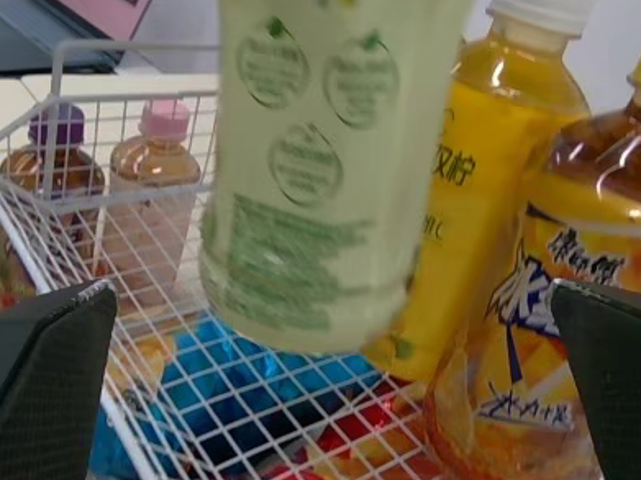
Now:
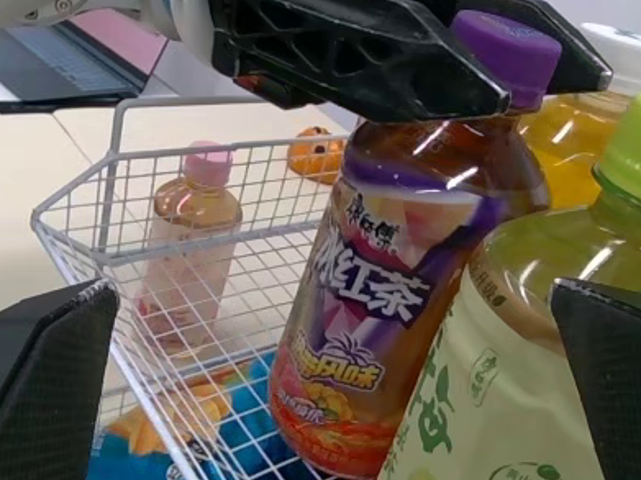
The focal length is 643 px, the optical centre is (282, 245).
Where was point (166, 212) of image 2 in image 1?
[122, 170]
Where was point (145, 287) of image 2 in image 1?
[98, 249]
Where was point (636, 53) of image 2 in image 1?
out of view
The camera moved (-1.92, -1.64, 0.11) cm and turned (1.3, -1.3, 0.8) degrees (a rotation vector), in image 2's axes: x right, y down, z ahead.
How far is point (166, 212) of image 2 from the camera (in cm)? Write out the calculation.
Same point in image 1: (122, 170)
Lens distortion: small
Corrected for the turn = (122, 170) rotated by (-1.3, 1.3, -0.8) degrees = (137, 187)
Parallax in x = 137 − 166 = -29 px
Pixels from centre = 137 − 282 = -145 px
Depth = (focal length × move right − pixels from centre × move ahead) ÷ parallax = (643 × (-1.92) − (-145) × 0.11) ÷ (-29) = (-1234.56 − (-15.95)) ÷ (-29) = -1218.61 ÷ (-29) = 42.0 cm
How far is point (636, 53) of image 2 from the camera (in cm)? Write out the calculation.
Same point in image 1: out of view, so can't triangulate
Depth ≈ 19.6 cm
